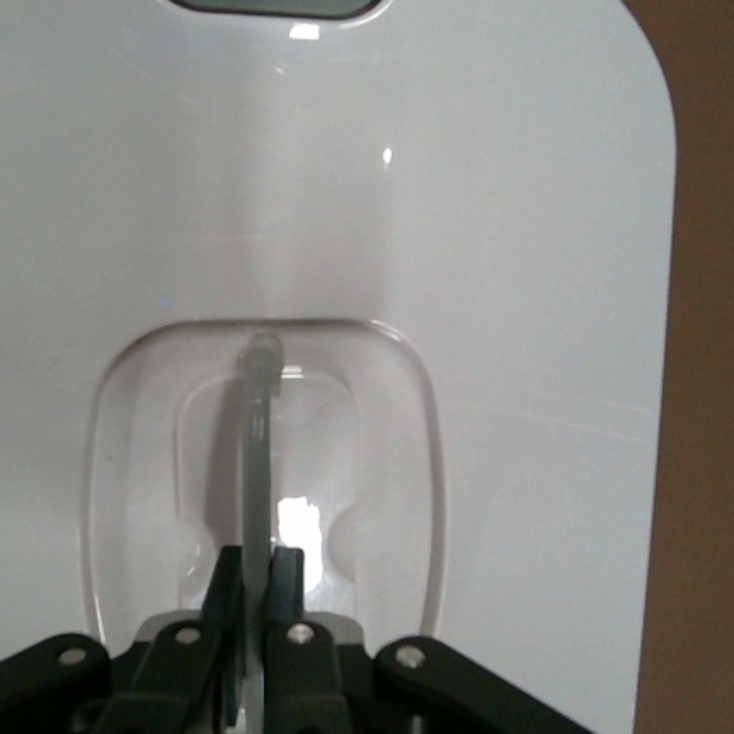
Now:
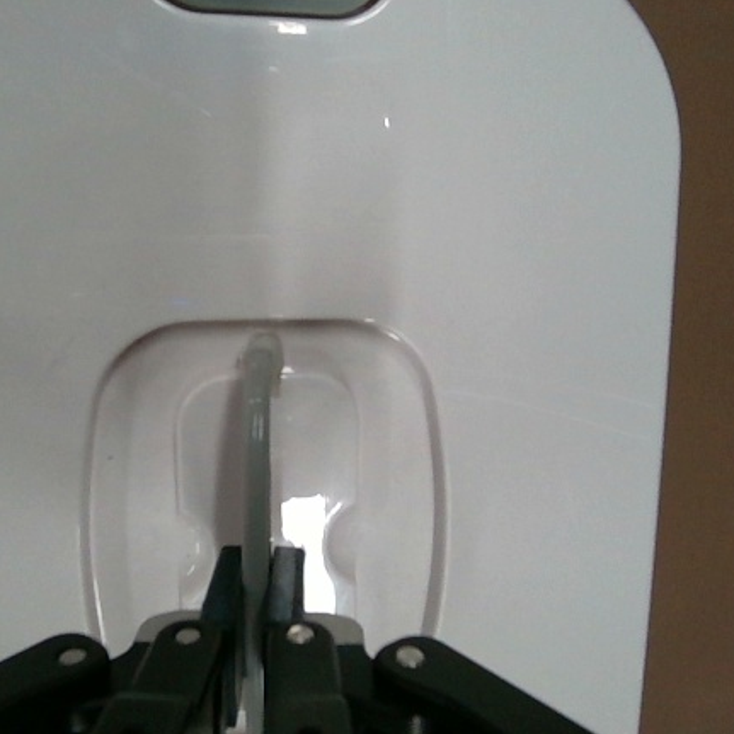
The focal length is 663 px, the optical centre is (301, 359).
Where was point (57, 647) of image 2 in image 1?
on the gripper
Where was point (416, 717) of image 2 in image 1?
on the gripper
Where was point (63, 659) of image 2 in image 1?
on the gripper
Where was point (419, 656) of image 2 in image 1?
on the gripper
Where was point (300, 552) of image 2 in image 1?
moved
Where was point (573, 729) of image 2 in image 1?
on the gripper
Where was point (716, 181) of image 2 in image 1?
out of view
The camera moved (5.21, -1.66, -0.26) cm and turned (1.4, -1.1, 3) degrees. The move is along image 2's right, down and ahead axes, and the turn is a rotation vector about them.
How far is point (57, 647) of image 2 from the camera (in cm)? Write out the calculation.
Match in image 1: it moves with the camera, so can't triangulate
Estimated depth ~ 11.1 cm
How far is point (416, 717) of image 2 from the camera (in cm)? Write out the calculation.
Match in image 1: it moves with the camera, so can't triangulate
Estimated depth ~ 10.4 cm
